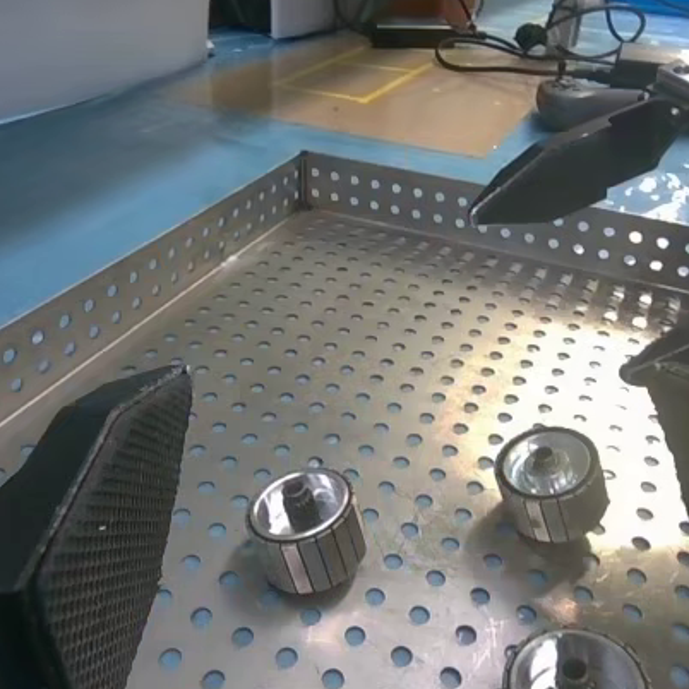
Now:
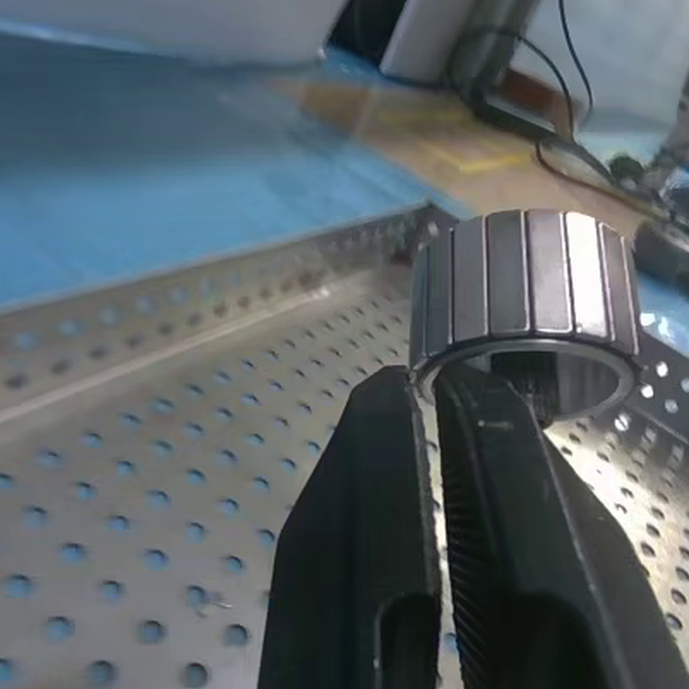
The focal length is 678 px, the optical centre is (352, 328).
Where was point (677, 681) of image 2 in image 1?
on the gripper
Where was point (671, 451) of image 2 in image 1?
[559, 280]
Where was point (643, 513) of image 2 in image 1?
[526, 337]
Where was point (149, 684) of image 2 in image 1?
hidden
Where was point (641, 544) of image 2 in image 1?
[528, 362]
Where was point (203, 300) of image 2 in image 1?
[115, 302]
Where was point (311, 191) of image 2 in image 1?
[212, 178]
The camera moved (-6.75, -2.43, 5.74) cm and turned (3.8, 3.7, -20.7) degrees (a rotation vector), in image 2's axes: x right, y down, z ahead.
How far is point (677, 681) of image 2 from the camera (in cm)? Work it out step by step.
Same point in image 1: it moves with the camera, so can't triangulate
Depth ≈ 5.5 cm
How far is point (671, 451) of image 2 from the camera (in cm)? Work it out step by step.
Same point in image 1: (559, 280)
Lens distortion: small
Without the rotation = (559, 280) rotated by (-3.8, -3.7, 20.7) degrees = (509, 392)
Shift in x = 509 - 671 = -162 px
Pixels from centre = 509 - 352 = 157 px
Depth = (focal length × move right - pixels from centre × move ahead) / shift = (678 × (-6.75) - 157 × 5.74) / (-162) = (-4576.5 - 901.18) / (-162) = -5477.68 / (-162) = 33.8 cm
